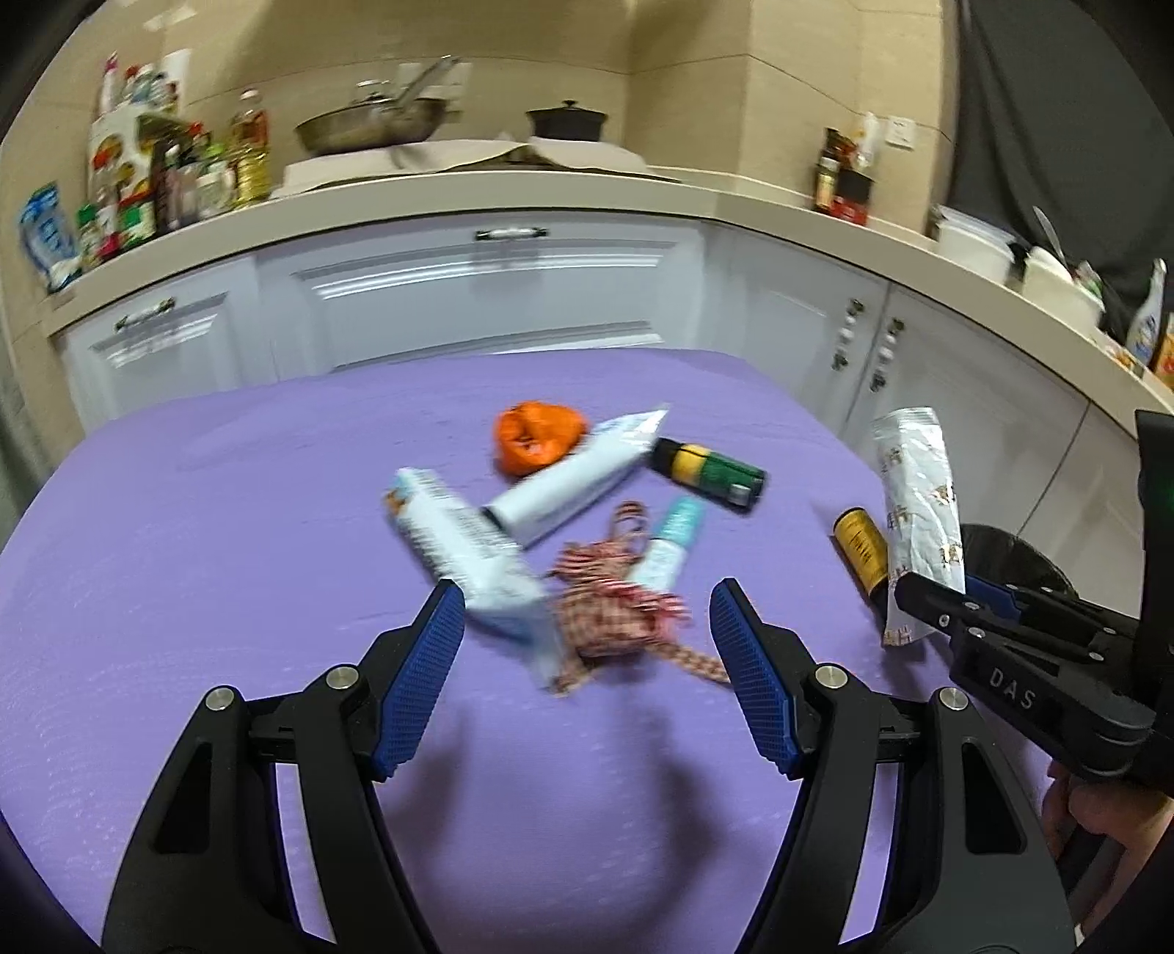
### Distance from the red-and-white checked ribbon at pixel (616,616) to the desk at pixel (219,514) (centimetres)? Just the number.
25.1

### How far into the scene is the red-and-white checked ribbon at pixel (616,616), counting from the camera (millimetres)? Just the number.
153

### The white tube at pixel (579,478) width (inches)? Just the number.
1.2

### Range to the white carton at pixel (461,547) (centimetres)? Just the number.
18.8

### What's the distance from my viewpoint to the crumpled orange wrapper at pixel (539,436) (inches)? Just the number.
9.8

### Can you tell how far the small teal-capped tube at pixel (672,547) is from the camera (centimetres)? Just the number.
21.5

